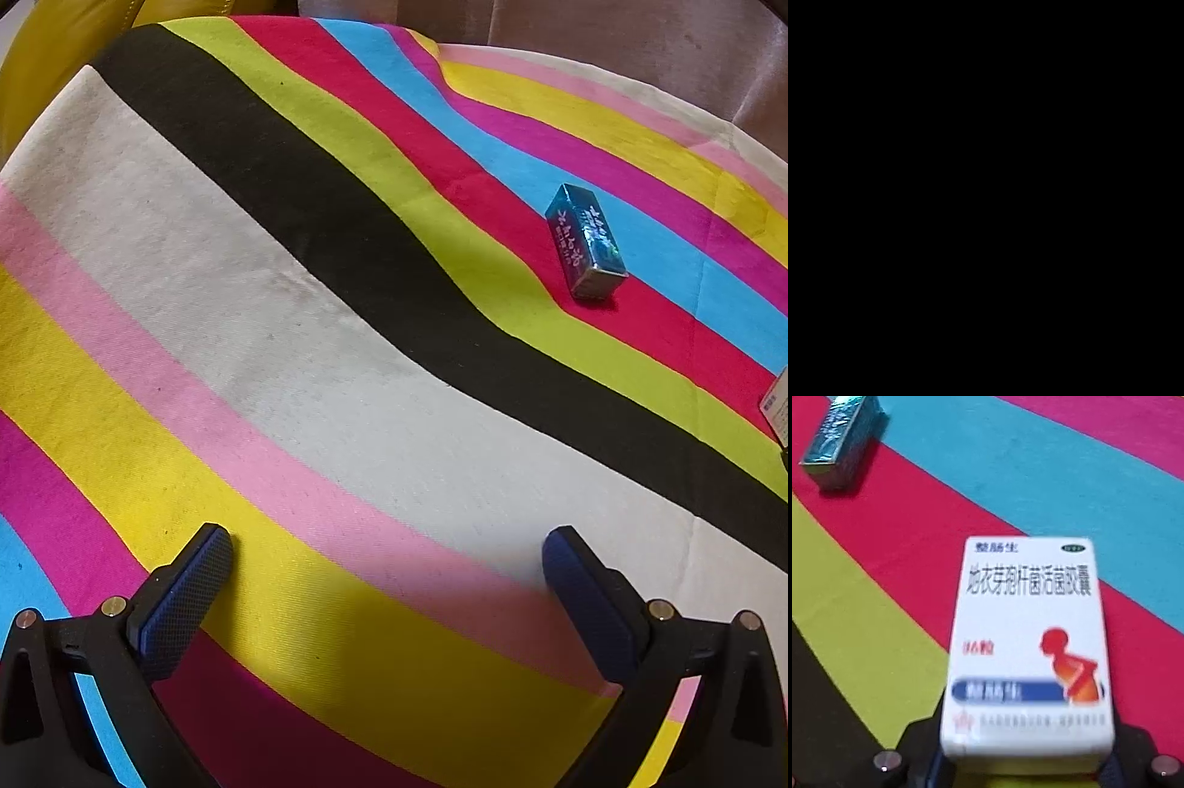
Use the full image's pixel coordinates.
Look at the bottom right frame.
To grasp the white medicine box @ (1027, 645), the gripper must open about 0.04 meters.
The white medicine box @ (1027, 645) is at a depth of 0.10 meters.
